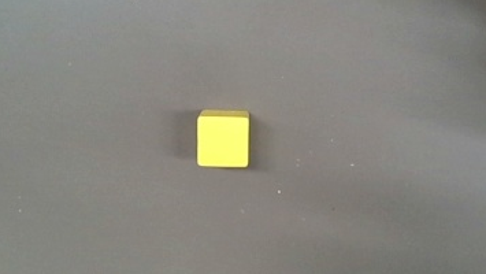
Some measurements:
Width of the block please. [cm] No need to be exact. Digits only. 5
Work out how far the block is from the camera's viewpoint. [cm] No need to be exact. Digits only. 51
